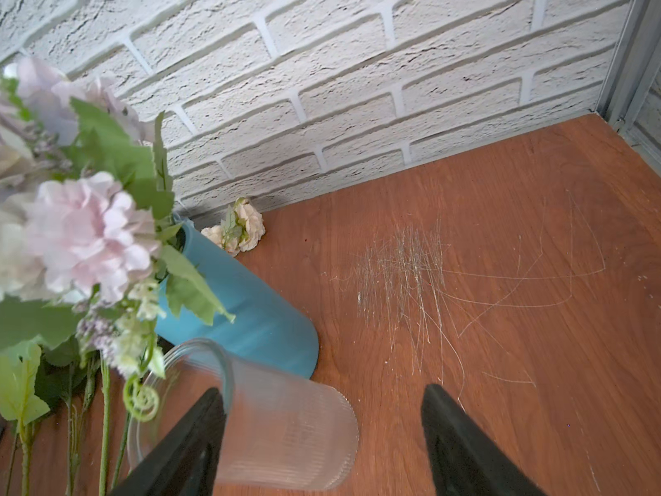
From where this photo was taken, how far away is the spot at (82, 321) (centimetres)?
Somewhere near 10 centimetres.
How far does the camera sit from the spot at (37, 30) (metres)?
0.34 metres.
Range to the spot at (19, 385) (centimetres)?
It's 43 centimetres away.
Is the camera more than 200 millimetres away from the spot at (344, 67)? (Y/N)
Y
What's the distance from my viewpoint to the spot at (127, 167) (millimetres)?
The spot at (127, 167) sits about 124 millimetres away.
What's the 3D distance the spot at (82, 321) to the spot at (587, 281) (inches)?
Straight line: 16 inches.
